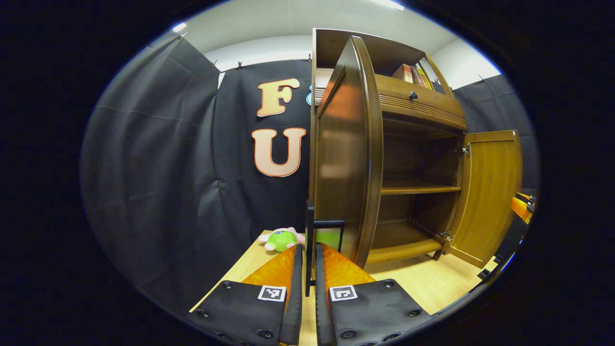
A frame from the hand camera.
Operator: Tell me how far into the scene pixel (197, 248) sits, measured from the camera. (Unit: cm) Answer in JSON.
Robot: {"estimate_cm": 62.0}
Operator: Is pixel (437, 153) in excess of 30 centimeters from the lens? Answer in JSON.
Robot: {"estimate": true}
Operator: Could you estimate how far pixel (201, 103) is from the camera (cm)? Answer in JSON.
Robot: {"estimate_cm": 68.6}
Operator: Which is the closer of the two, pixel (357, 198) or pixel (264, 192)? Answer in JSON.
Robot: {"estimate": "pixel (357, 198)"}
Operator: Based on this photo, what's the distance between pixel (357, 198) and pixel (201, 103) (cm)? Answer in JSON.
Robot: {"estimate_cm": 103.5}
